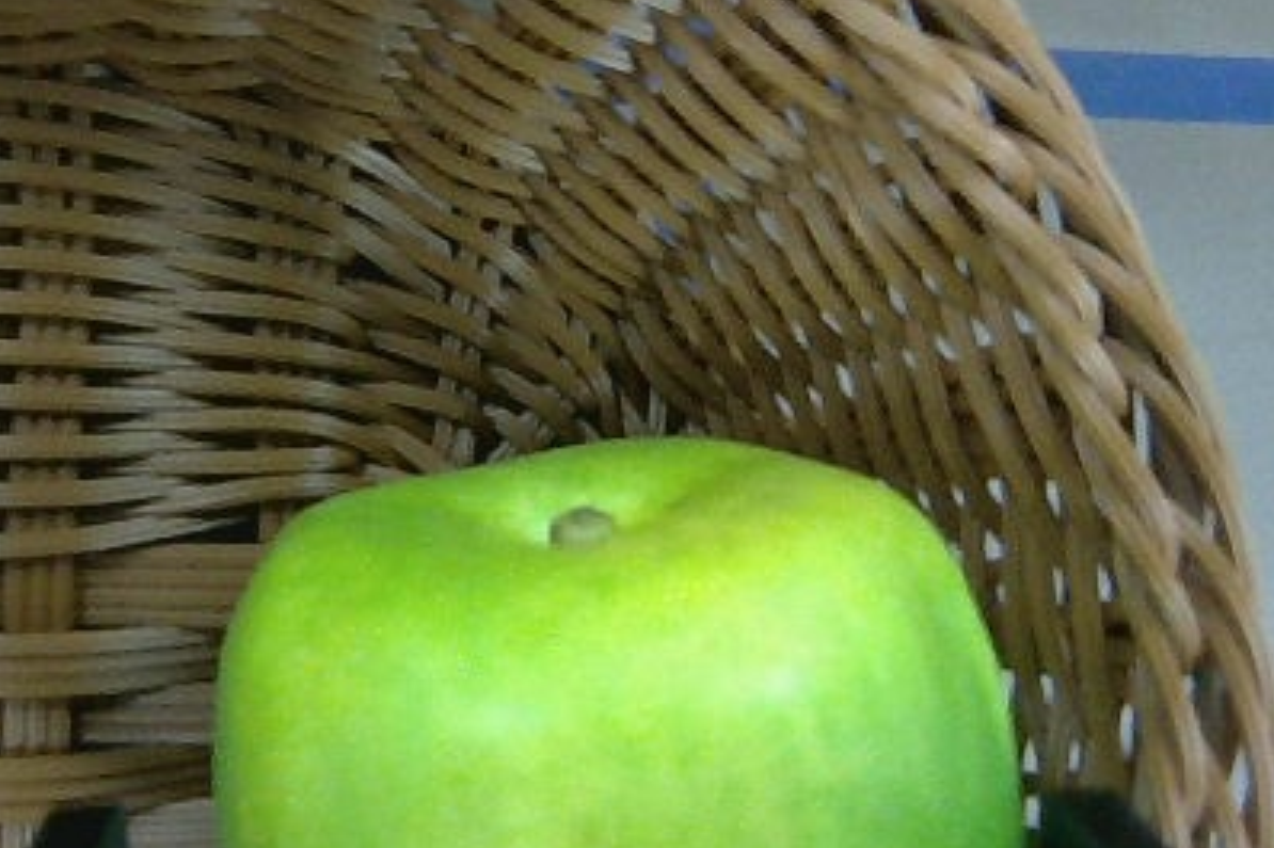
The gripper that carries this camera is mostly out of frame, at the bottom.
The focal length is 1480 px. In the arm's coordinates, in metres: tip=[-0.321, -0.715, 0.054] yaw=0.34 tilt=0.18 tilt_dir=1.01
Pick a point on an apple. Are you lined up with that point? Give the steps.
Apple: at (619, 760)
Going straight down, the gripper lands at: (577, 840)
Offset right in the image: about -0.003 m
Offset up in the image: about 0.018 m
Image right, in the arm's axes = (cos(yaw), sin(yaw)) = (cos(0.34), sin(0.34)) = (0.943, 0.333)
Image up, in the arm's axes = (-sin(yaw), cos(yaw)) = (-0.333, 0.943)
Move = offset right * image right + offset up * image up = -0.003 * (0.943, 0.333) + 0.018 * (-0.333, 0.943) = (-0.009, 0.016) m
New position = tip + move = (-0.321, -0.715) + (-0.009, 0.016) = (-0.330, -0.699) m
Length of the move = sqrt((-0.009)^2 + 0.016^2) = 0.018 m
Lined up (within 0.02 m)? 0.018 < 0.02, so yes
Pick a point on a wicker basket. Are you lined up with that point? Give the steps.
Wicker basket: at (120, 40)
Going straight down, the gripper lands at: (577, 840)
Offset right in the image: about -0.050 m
Offset up in the image: about 0.092 m
Image right, in the arm's axes = (cos(yaw), sin(yaw)) = (cos(0.34), sin(0.34)) = (0.943, 0.333)
Image up, in the arm's axes = (-sin(yaw), cos(yaw)) = (-0.333, 0.943)
Move = offset right * image right + offset up * image up = -0.050 * (0.943, 0.333) + 0.092 * (-0.333, 0.943) = (-0.078, 0.070) m
New position = tip + move = (-0.321, -0.715) + (-0.078, 0.070) = (-0.399, -0.645) m
Length of the move = sqrt((-0.078)^2 + 0.070^2) = 0.105 m
Lined up (within 0.02 m)? 0.105 >= 0.02, so no
